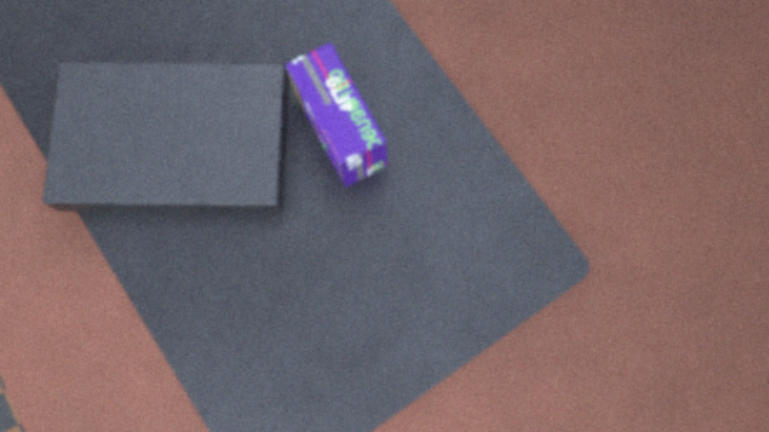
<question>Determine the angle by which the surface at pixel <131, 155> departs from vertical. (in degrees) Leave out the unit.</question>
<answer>90</answer>
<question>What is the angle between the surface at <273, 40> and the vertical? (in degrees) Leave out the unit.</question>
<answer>90</answer>
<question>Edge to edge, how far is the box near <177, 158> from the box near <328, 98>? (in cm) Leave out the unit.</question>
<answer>0.5</answer>
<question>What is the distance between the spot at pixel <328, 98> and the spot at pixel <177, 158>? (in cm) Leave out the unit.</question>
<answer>9.9</answer>
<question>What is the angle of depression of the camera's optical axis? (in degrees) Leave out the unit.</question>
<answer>77</answer>
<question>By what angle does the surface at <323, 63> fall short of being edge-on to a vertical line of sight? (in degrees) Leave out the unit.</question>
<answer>90</answer>
